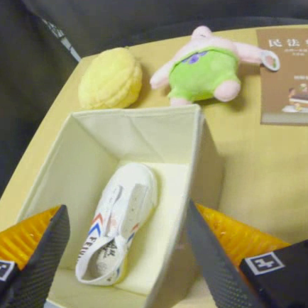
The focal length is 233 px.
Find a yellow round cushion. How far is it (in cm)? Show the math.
Pixel: (109, 78)
Endpoints: (79, 79), (143, 77)
Size in the image = sqrt((143 - 79)**2 + (79 - 77)**2) = 64 px
Real size ~ 15.2 cm
Depth = focal length * real size / size in the image = 233 * 15.2 / 64 = 55.3 cm
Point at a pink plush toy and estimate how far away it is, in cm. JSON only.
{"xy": [207, 67], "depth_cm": 37.1}
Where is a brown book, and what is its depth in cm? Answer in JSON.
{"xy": [303, 77], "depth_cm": 33.0}
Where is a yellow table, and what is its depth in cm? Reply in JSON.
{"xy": [294, 176], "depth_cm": 27.7}
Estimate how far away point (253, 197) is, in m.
0.294
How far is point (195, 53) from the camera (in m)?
0.390
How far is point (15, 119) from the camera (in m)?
0.759
